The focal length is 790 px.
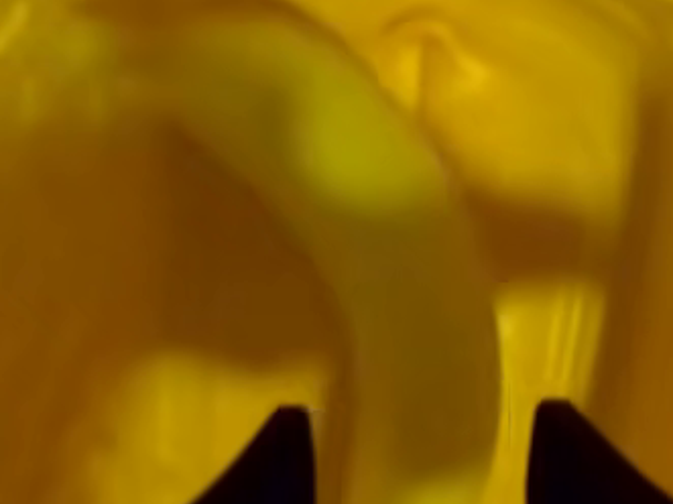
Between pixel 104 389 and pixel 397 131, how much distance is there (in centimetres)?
10.3

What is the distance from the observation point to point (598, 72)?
0.587 ft

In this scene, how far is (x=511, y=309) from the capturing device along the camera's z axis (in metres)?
0.19

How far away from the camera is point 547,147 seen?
0.18 meters

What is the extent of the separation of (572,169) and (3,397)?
0.546 feet

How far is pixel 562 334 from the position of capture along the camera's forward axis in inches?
7.36

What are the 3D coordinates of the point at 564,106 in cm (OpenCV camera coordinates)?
(5.4, -3.5, 17.9)

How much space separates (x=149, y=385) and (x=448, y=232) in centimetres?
8.7

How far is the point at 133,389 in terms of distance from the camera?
0.20 m

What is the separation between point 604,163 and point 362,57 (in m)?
0.06

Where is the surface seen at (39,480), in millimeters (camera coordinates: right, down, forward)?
(-88, 65, 211)

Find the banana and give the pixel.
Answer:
[379,198]

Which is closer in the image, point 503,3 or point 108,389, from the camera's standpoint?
point 503,3

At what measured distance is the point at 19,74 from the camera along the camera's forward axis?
0.20 m

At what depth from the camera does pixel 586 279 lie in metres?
0.18

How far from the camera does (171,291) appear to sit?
196mm

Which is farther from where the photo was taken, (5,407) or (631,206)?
(5,407)
